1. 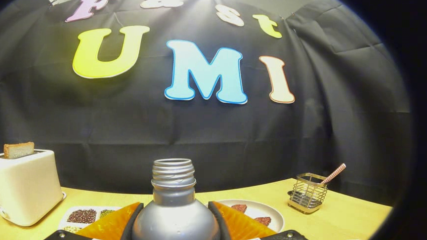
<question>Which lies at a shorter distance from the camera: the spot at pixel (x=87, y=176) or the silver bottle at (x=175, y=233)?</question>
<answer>The silver bottle at (x=175, y=233)</answer>
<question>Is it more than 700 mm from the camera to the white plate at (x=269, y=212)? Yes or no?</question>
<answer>No</answer>
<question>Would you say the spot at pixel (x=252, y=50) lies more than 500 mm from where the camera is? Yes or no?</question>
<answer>Yes</answer>
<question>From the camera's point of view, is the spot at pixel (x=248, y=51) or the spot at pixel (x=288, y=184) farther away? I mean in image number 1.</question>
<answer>The spot at pixel (x=248, y=51)</answer>
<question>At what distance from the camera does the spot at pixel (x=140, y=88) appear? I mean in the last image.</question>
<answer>Around 506 mm</answer>
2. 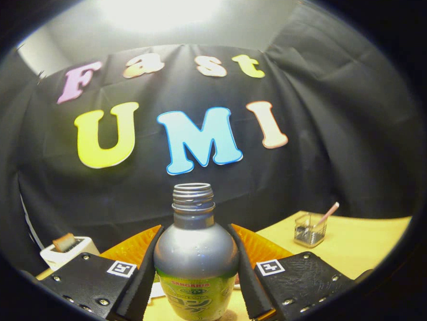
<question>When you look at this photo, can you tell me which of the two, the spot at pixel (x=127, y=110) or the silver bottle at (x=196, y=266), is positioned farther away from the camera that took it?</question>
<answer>The spot at pixel (x=127, y=110)</answer>
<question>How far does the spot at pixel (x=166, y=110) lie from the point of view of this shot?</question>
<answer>Around 625 mm</answer>
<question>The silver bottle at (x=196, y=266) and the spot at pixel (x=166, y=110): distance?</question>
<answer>Around 665 mm</answer>
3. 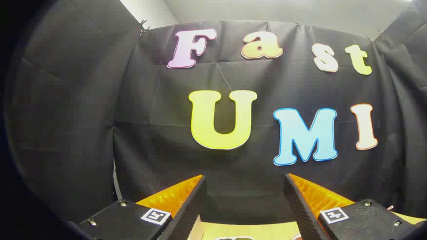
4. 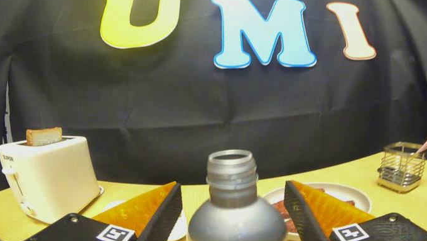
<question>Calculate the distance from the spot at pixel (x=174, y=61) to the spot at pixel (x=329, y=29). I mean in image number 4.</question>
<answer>Around 562 mm</answer>
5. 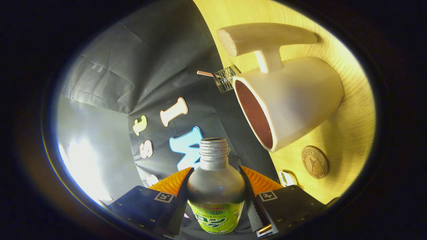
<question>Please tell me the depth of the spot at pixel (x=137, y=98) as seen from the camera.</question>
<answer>Around 948 mm</answer>
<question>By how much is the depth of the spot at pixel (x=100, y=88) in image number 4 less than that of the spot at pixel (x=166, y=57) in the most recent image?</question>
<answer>86 mm</answer>
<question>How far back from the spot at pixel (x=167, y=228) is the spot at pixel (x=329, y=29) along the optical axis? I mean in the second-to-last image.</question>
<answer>Around 477 mm</answer>
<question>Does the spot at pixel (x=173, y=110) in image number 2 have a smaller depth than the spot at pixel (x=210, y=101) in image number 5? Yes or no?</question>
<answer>Yes</answer>
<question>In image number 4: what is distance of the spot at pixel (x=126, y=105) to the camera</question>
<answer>Around 558 mm</answer>
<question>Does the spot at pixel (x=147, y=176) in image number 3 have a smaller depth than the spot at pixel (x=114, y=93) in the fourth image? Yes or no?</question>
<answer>No</answer>
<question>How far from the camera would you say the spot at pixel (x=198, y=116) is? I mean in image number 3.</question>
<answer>Around 729 mm</answer>
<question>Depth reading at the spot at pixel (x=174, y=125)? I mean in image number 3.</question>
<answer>Around 739 mm</answer>
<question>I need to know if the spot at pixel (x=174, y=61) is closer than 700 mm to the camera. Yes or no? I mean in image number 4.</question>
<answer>Yes</answer>
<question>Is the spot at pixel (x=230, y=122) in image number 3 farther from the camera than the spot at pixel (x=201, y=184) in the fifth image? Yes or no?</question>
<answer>Yes</answer>
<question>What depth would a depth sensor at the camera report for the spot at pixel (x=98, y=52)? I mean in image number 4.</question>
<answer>Around 540 mm</answer>
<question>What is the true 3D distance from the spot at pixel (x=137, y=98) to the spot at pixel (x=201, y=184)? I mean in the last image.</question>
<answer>Around 1285 mm</answer>
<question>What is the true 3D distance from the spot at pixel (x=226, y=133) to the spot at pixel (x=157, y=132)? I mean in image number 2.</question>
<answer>Around 299 mm</answer>
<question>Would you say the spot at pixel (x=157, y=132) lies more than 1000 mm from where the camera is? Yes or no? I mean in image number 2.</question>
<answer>No</answer>
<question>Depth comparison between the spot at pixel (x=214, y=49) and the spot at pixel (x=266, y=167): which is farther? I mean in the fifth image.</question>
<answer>The spot at pixel (x=214, y=49)</answer>
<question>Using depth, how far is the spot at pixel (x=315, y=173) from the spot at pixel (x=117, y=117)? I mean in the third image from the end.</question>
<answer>Around 1070 mm</answer>
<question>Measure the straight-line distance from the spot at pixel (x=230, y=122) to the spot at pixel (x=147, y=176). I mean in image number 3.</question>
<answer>Around 525 mm</answer>
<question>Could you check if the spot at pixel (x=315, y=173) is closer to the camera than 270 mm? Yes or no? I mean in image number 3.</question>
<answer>No</answer>
